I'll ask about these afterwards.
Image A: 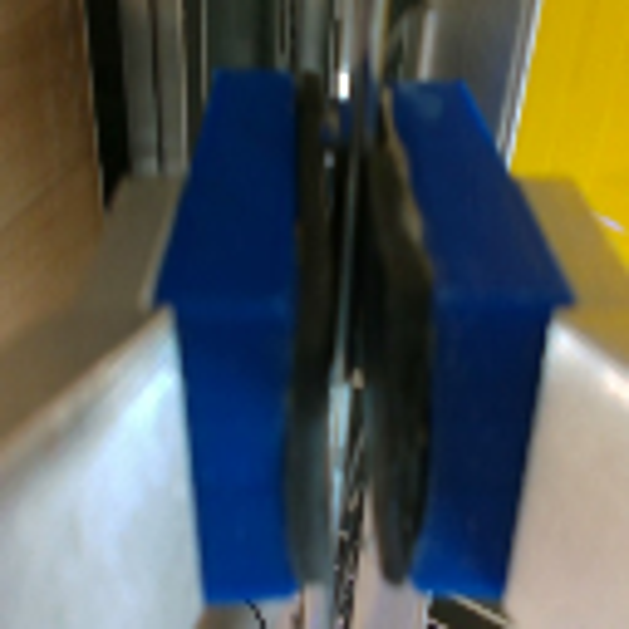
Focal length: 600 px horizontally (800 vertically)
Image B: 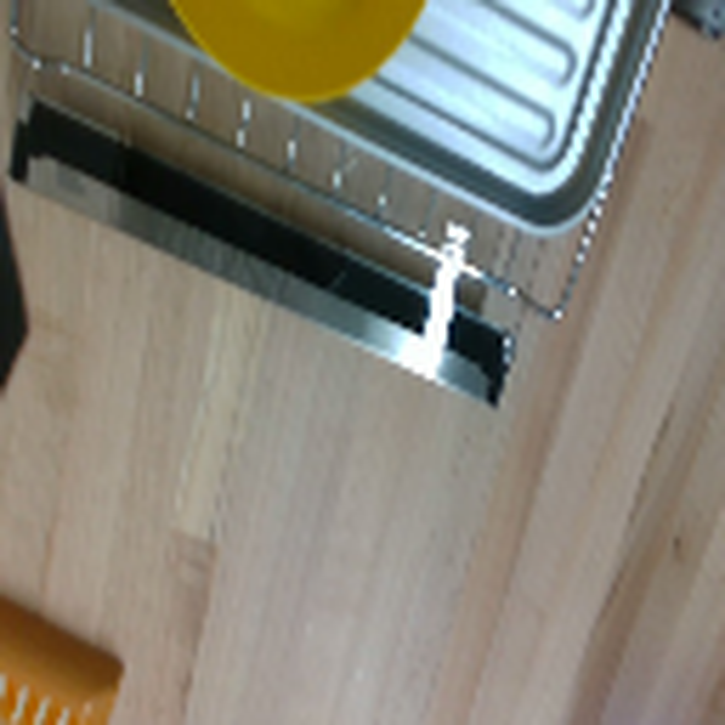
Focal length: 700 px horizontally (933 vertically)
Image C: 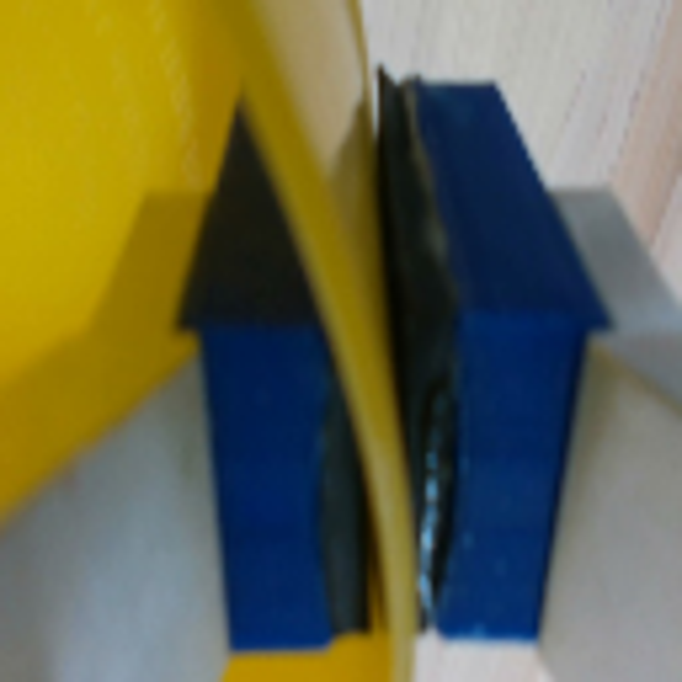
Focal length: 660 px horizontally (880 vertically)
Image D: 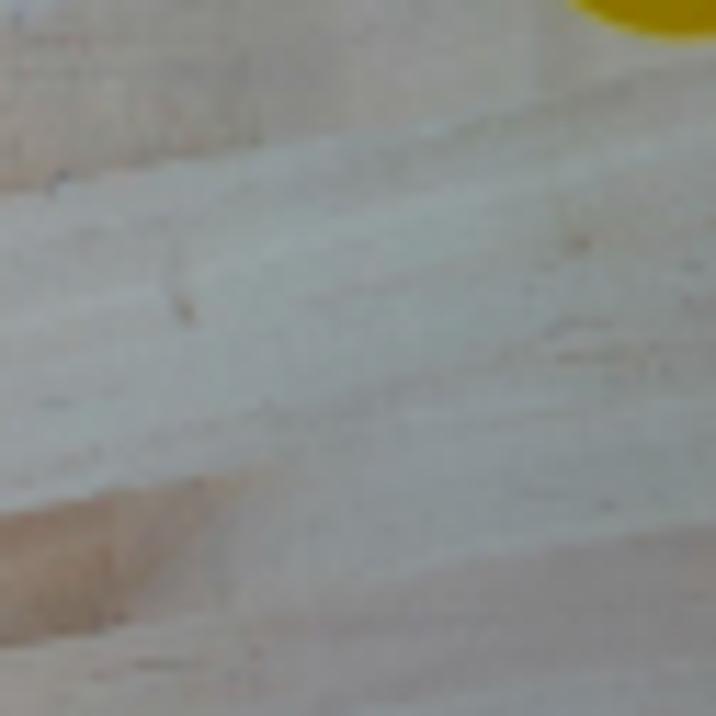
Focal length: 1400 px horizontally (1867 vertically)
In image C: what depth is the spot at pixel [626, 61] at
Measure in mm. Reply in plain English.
It's roughly 297 mm from the lens.
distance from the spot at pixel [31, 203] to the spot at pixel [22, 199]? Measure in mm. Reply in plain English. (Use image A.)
Just about 4 mm.
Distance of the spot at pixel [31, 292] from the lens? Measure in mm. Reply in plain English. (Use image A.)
I'd estimate 190 mm.
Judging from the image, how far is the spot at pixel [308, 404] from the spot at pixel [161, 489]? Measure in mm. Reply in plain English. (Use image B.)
It comes to 106 mm.
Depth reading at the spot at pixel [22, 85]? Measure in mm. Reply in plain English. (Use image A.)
About 173 mm from the camera.
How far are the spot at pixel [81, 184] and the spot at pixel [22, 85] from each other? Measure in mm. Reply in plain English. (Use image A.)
~36 mm
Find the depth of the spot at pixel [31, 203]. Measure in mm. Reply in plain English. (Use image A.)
184 mm.
